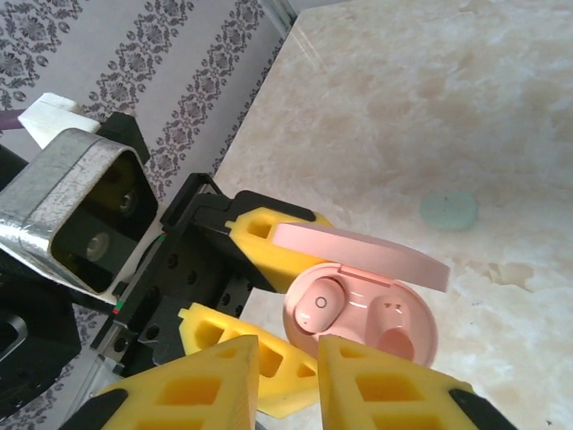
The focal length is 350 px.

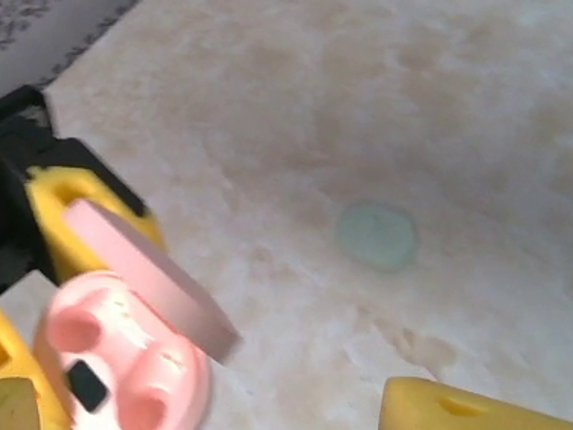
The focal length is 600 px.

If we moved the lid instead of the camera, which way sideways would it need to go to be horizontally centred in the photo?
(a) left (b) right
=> (b) right
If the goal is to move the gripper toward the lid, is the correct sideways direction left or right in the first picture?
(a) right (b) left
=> (a) right
